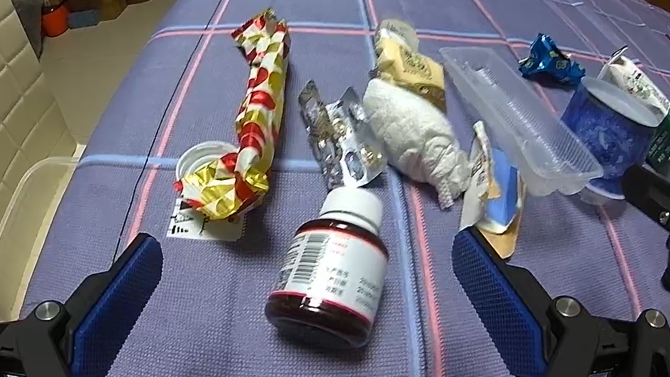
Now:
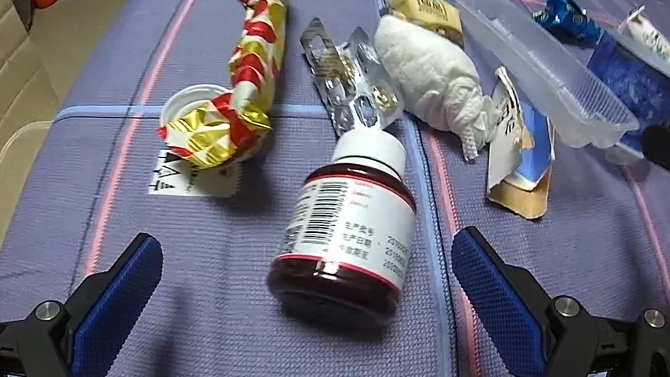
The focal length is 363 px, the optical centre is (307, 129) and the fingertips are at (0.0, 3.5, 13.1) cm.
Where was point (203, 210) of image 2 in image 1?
[213, 252]
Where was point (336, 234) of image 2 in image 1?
[318, 276]
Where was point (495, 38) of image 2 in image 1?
[474, 93]
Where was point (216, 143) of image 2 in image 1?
[224, 196]
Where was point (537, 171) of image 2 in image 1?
[508, 216]
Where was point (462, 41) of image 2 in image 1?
[444, 97]
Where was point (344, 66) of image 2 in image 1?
[335, 127]
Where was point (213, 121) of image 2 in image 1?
[222, 177]
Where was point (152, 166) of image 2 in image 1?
[169, 212]
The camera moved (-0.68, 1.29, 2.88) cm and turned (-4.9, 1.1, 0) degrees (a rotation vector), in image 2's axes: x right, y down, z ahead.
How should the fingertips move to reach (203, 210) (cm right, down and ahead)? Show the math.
Match in image 1: (213, 252)
Lens distortion: small
Corrected for the turn = (213, 252) rotated by (4.9, -1.1, 0) degrees = (208, 219)
Parallax in y = 219 − 210 = 9 px, too small to triangulate
Depth by eye ≈ 15.2 cm
Right of the camera ≈ -4.6 cm
Down from the camera ≈ 3.6 cm
Offset = (right, down, depth) − fingertips = (-4.6, 3.6, 15.2) − (0.0, 3.5, 13.1) = (-4.6, 0.1, 2.1) cm
Between the fingers? no
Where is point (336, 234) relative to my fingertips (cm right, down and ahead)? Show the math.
Match in image 1: (318, 276)
Lens distortion: small
Corrected for the turn = (318, 276) rotated by (4.9, -1.1, 0) degrees = (311, 241)
Parallax in x = 311 − 336 = -25 px
Pixels from centre = 311 − 307 = 4 px
Depth = (focal length × move right − pixels from centre × move ahead) ÷ parallax = (363 × (-0.68) − 4 × 2.88) ÷ (-25) = (-246.84 − 11.52) ÷ (-25) = -258.36 ÷ (-25) = 10.3 cm
Right of the camera = (x − centre x) × depth ÷ focal length = (336 − 307) × 10.3 ÷ 363 = 0.8 cm
Down from the camera = (y − centre y) × depth ÷ focal length = (234 − 129) × 10.3 ÷ 363 = 3.0 cm
Offset = (right, down, depth) − fingertips = (0.8, 3.0, 10.3) − (0.0, 3.5, 13.1) = (0.8, -0.5, -2.8) cm
Between the fingers? maybe
